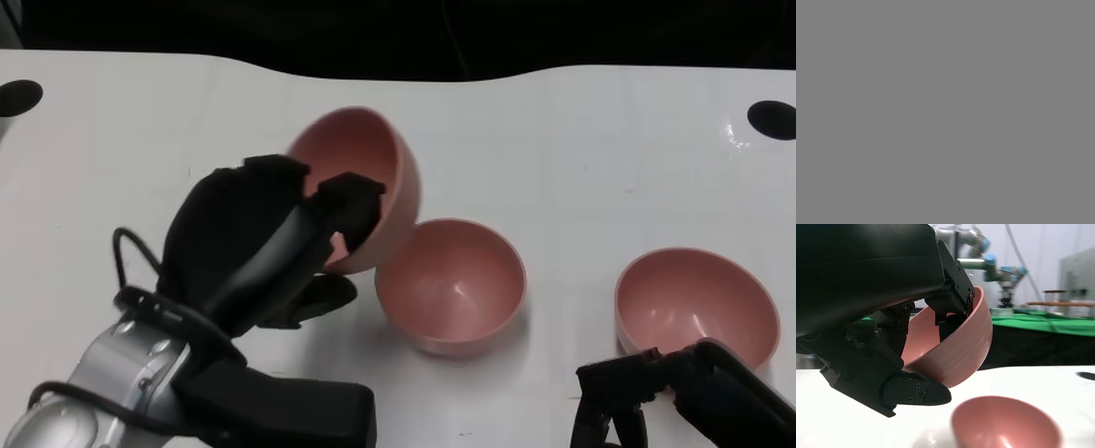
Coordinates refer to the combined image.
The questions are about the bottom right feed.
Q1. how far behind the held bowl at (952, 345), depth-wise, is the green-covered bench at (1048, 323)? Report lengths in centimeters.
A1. 78.5

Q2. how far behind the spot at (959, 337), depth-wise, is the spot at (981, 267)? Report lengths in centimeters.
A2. 109.8

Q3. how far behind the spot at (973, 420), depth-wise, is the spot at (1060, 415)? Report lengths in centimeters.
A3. 7.7

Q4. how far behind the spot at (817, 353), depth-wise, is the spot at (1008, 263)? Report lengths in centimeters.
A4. 187.2

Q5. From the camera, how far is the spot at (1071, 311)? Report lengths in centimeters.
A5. 137.4

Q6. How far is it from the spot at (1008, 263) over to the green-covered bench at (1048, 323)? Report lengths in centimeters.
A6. 126.4

